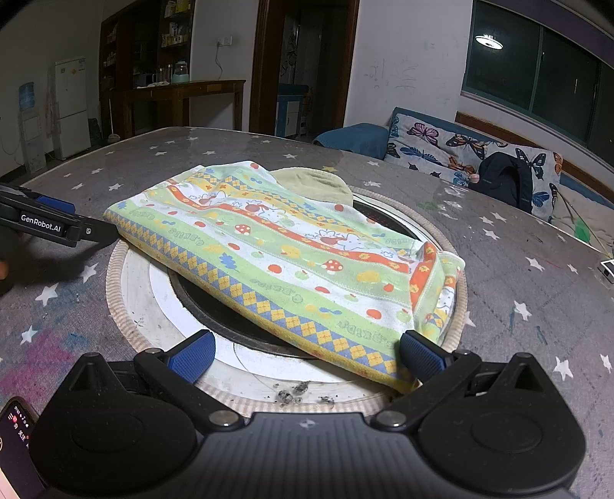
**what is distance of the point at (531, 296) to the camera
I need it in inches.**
8.1 inches

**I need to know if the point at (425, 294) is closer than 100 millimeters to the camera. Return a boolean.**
false

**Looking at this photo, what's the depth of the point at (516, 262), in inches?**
9.9 inches

